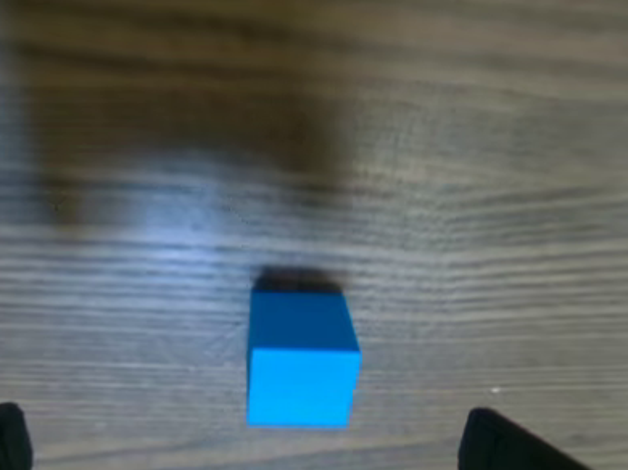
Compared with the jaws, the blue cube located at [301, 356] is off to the right.
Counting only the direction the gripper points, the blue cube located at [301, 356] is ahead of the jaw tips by three centimetres.
